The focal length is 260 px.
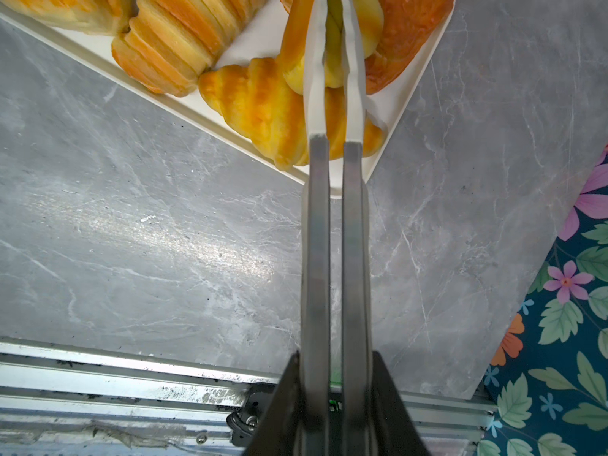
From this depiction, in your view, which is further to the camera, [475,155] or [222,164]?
[475,155]

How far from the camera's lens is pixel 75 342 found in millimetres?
251

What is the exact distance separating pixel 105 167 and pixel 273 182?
0.421 feet

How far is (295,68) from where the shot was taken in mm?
153

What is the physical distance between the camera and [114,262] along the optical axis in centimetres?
23.8

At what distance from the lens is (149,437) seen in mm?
284

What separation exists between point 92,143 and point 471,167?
35.7cm

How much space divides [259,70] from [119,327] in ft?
0.793

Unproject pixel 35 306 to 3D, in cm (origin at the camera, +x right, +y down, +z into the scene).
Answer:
(-21.5, 5.9, 23.7)

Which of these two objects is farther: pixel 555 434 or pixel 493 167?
pixel 555 434

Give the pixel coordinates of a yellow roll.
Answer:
(333,67)

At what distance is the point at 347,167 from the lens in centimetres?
9.2

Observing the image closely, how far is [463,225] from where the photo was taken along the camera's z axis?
29.5 cm

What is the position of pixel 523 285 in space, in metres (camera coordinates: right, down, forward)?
(0.325, 0.080, 0.344)

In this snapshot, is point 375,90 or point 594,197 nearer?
point 375,90

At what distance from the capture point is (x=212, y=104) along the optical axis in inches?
7.58

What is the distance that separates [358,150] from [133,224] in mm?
214

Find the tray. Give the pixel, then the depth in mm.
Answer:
(251,43), 206 mm

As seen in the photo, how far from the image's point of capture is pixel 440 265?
304 millimetres
